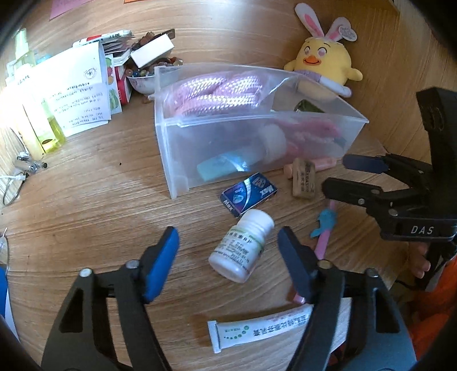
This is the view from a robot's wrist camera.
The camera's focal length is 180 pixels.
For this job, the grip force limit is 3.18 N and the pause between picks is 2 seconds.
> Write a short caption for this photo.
Black grippers over a cluttered wooden table
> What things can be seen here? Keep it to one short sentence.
A clear plastic bin, a small white bottle, a blue and black packet, a yellow bunny toy, some papers and a few slim items are on a wooden table.
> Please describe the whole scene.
A wooden tabletop holds a clear plastic bin with pink and other items inside, and several small objects lie in front of it. A yellow plush toy with pink bunny ears sits behind the bin, with papers and a bowl to its left. Black gripper fingers reach in from the bottom and the right.
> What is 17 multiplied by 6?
102
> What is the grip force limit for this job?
3.18 N
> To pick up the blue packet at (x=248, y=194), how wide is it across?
2.8 cm
